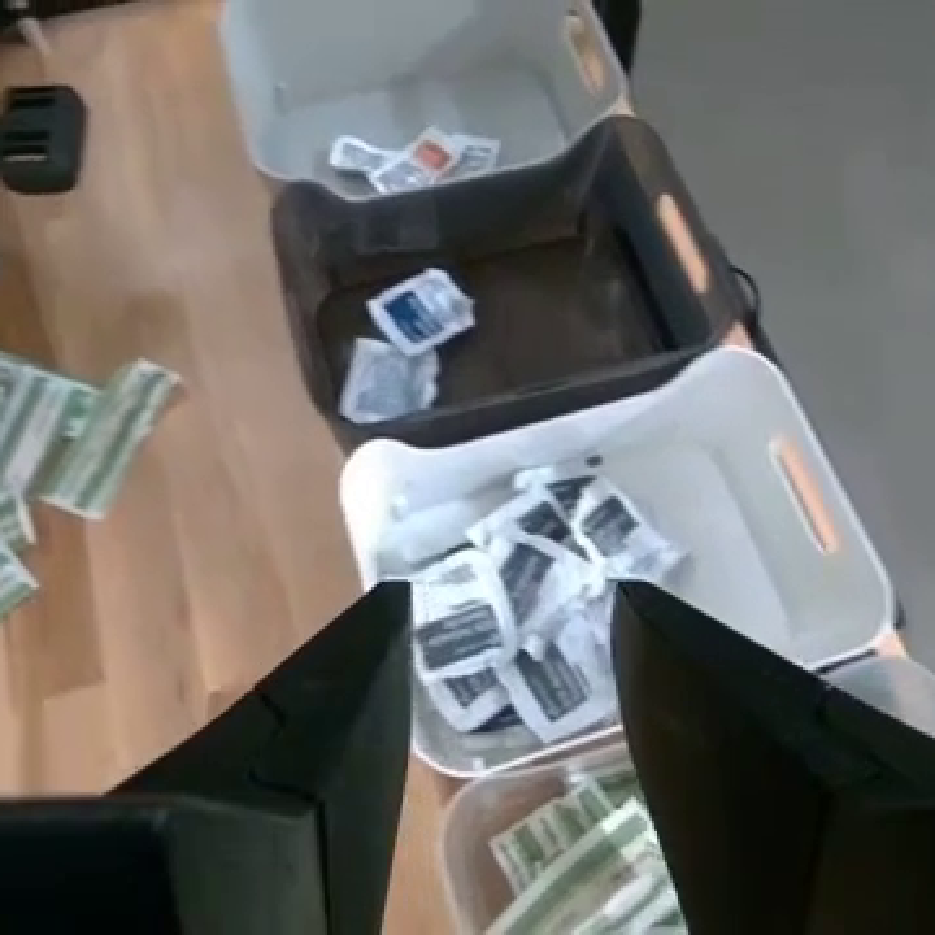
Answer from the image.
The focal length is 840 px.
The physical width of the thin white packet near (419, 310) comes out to 48 mm.
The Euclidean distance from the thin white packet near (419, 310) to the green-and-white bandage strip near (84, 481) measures 195 mm.
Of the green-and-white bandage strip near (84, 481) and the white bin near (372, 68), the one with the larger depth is the white bin.
